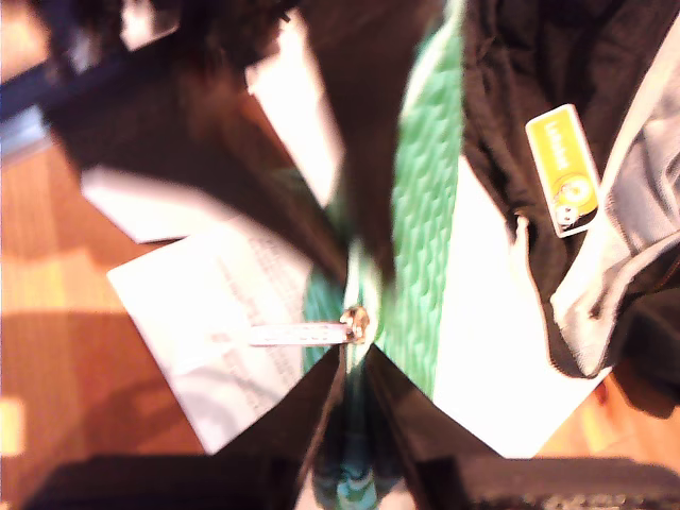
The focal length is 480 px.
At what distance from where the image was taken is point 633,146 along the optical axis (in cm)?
36.2

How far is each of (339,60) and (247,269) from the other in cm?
18.2

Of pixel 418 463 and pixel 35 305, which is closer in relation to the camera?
pixel 418 463

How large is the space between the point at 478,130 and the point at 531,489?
0.33 metres

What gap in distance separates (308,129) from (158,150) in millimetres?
218

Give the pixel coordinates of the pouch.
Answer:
(425, 211)

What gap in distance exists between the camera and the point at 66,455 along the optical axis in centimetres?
20.2

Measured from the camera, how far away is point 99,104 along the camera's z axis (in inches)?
3.82

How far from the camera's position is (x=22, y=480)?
19.3cm

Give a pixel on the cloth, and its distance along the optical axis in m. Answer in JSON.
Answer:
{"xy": [531, 65], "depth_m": 0.409}

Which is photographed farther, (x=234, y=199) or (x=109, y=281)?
(x=109, y=281)

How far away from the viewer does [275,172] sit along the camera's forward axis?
0.398 feet

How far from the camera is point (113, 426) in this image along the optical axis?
0.21 m

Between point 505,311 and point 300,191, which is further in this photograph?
point 505,311

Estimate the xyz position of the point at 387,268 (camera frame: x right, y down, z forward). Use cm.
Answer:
(1.1, 0.3, 13.6)

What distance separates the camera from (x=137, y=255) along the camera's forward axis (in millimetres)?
239

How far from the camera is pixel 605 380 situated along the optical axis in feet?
1.10

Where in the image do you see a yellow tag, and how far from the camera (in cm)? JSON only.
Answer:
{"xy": [564, 170], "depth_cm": 36.8}

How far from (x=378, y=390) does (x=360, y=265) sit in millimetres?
39

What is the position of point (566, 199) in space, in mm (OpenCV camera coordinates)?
(165, -44, 363)
